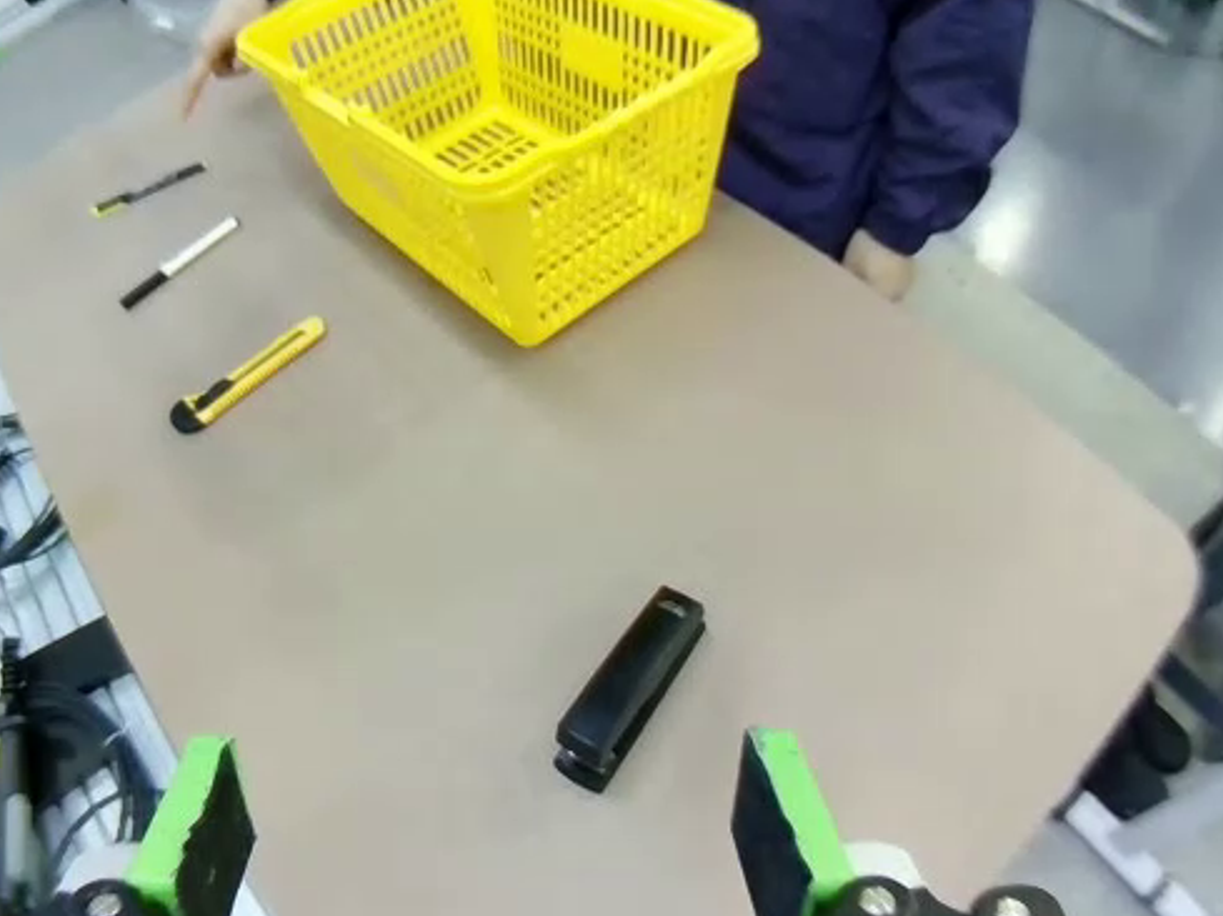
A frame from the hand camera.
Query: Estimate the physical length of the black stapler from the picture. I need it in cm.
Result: 12.0 centimeters
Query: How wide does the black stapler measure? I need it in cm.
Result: 3.8 centimeters
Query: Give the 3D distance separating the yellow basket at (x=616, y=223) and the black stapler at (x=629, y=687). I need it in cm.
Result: 31.8 centimeters
